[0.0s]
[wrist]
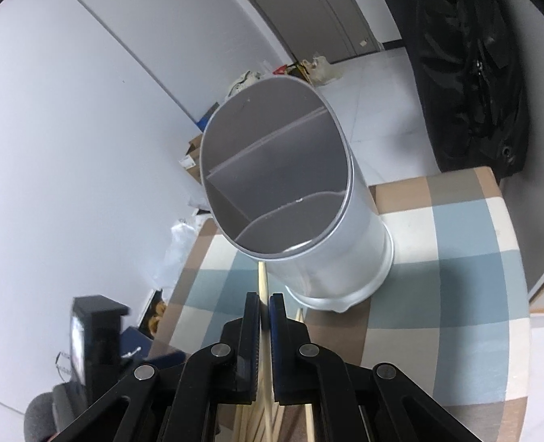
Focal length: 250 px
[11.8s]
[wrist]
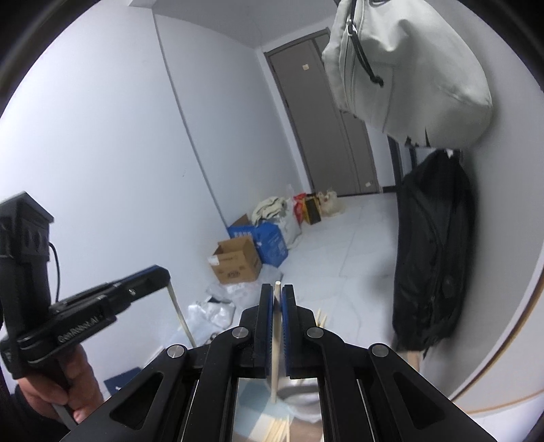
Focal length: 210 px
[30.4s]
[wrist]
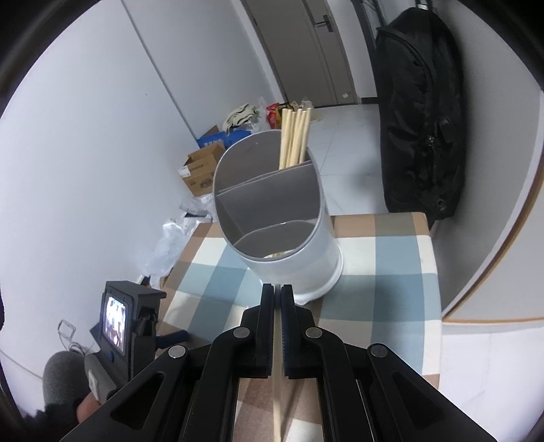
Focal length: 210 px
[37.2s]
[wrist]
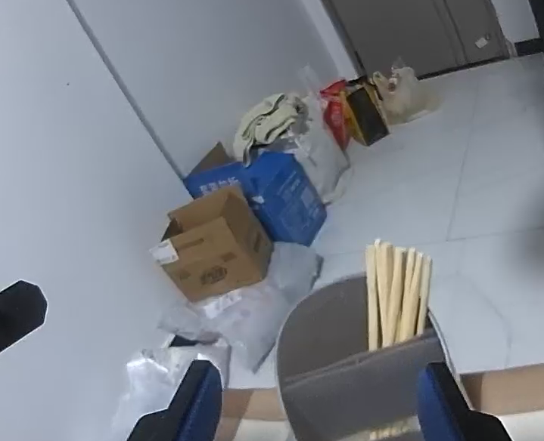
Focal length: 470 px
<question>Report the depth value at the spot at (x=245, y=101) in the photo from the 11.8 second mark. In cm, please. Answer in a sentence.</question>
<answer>Measured from the camera, the spot at (x=245, y=101) in the photo from the 11.8 second mark is 170 cm away.</answer>
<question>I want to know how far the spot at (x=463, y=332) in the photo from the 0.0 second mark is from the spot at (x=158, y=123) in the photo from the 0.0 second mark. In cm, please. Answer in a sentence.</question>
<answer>Measured in 3D, the distance from the spot at (x=463, y=332) in the photo from the 0.0 second mark to the spot at (x=158, y=123) in the photo from the 0.0 second mark is 134 cm.</answer>
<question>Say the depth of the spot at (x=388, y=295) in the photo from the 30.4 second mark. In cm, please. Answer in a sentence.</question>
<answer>Judging by eye, the spot at (x=388, y=295) in the photo from the 30.4 second mark is 22 cm from the camera.</answer>
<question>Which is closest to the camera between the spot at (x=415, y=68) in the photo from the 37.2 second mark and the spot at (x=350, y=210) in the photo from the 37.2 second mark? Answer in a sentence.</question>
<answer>The nearer to the camera, of the spot at (x=415, y=68) in the photo from the 37.2 second mark and the spot at (x=350, y=210) in the photo from the 37.2 second mark, is the spot at (x=350, y=210) in the photo from the 37.2 second mark.</answer>
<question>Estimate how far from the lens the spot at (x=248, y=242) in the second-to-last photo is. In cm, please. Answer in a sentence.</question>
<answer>Along the camera's viewing axis, the spot at (x=248, y=242) in the second-to-last photo is 20 cm out.</answer>
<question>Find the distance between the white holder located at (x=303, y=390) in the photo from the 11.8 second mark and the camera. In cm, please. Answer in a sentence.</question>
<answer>The camera depth at the white holder located at (x=303, y=390) in the photo from the 11.8 second mark is 24 cm.</answer>
